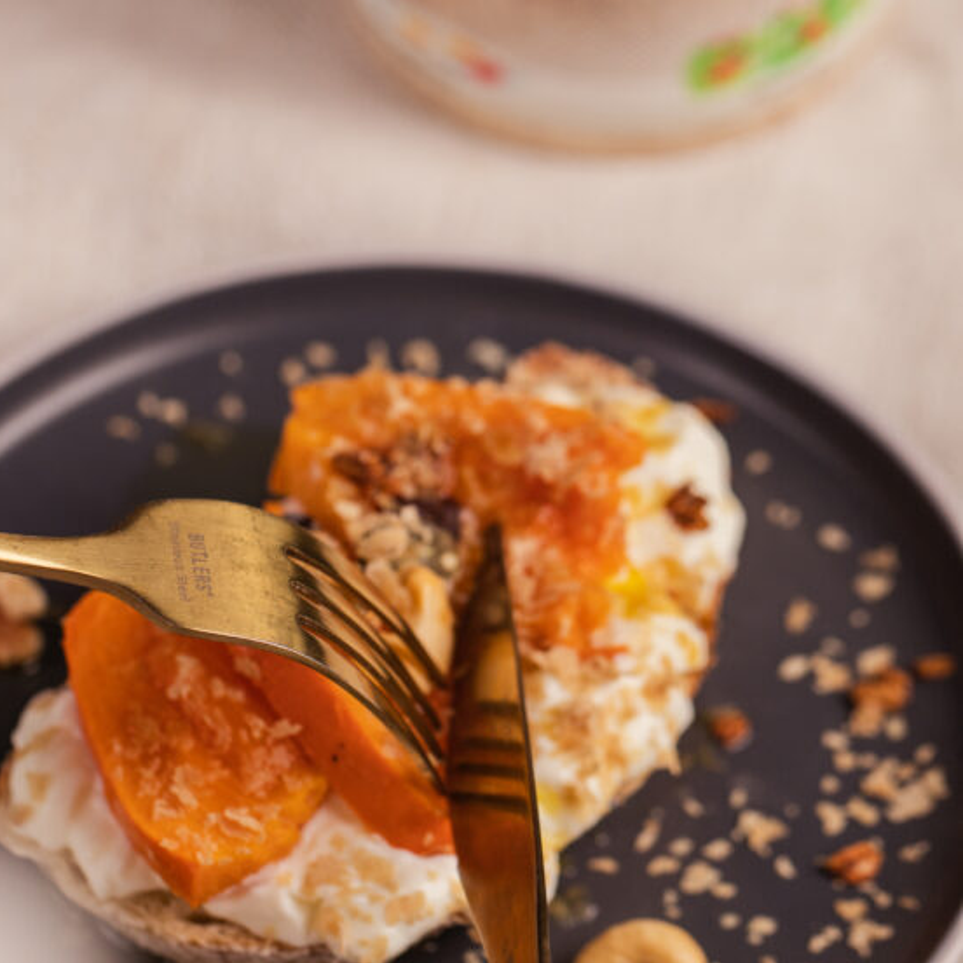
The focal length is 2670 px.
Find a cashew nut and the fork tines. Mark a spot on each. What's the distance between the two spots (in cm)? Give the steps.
Cashew nut: pixel (641, 960), depth ≈ 47.0 cm
Fork tines: pixel (367, 644), depth ≈ 45.4 cm
Difference in the image plane ≈ 7.4 cm
Depth difference = 47.0 - 45.4 = 1.6 cm
Total distance = sqrt(difference in the image plane^2 + depth difference^2) = sqrt(7.4^2 + 1.6^2) = 7.6 cm
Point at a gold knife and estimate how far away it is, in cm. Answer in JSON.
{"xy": [498, 785], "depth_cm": 44.4}
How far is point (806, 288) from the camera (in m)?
0.618
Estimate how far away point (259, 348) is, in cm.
57.3
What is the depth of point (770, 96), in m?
0.636
